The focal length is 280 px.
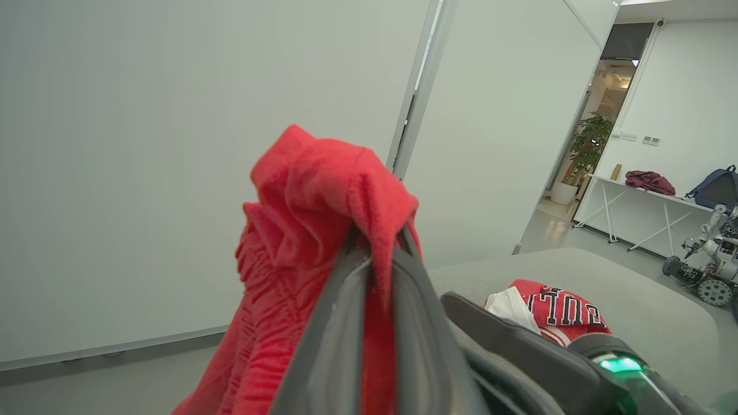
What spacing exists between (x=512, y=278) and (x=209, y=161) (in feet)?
2.370

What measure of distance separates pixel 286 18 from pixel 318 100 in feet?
0.532

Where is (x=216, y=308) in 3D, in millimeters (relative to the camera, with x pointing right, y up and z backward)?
(-363, -260, -656)

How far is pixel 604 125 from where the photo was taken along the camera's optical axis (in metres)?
3.746

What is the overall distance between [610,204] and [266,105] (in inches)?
169.82

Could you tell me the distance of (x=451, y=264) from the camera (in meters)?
1.180

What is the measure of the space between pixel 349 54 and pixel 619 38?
445.2cm

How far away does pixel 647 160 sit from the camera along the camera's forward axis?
123.08 inches

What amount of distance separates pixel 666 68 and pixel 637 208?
158.0cm

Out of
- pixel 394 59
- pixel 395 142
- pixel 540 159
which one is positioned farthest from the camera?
pixel 540 159

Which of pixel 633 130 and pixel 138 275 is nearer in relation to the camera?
pixel 138 275

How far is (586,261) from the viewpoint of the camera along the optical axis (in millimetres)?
999

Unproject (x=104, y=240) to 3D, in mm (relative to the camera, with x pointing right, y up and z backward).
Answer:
(-477, -75, -484)

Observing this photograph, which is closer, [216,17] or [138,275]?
[216,17]

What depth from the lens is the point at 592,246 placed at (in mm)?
3052

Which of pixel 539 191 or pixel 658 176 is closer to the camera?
pixel 539 191

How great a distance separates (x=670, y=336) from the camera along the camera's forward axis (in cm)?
61.6

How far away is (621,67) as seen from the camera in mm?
3535

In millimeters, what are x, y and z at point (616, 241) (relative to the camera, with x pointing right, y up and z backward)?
(3034, -538, -3391)

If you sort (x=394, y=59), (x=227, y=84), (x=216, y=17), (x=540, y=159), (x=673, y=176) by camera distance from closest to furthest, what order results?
1. (x=216, y=17)
2. (x=227, y=84)
3. (x=394, y=59)
4. (x=540, y=159)
5. (x=673, y=176)

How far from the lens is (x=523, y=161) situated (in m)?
1.174

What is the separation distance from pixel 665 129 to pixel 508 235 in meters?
3.185

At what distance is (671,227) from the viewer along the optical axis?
2.910m
